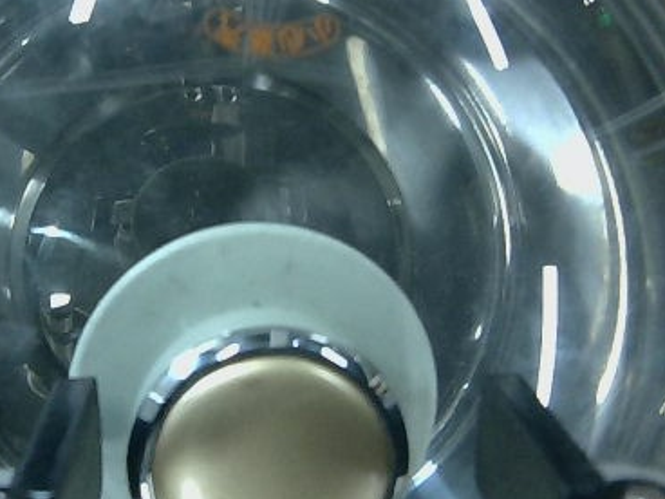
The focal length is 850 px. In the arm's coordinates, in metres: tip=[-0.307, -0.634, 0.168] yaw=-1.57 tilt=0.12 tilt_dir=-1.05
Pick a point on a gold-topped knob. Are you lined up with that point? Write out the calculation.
Gold-topped knob: pixel (268, 460)
Where the gripper would land: (288, 419)
Error right in the image ≈ -0.007 m
Error up in the image ≈ 0.006 m, ignoring height (the point only appears below the landing spot because of the viewpoint)
Image right, in the arm's axes = (cos(yaw), sin(yaw)) = (cos(-1.57), sin(-1.57)) = (0.001, -1.000)
Image up, in the arm's axes = (-sin(yaw), cos(yaw)) = (1.000, 0.001)
Move = error right · image right + error up · image up = -0.007 · (0.001, -1.000) + 0.006 · (1.000, 0.001) = (0.006, 0.007) m
New position = tip + move = (-0.307, -0.634) + (0.006, 0.007) = (-0.301, -0.627) m
Length of the move = √(0.006² + 0.007²) = 0.009 m
Lined up (within 0.02 m)? 0.009 < 0.02, so yes
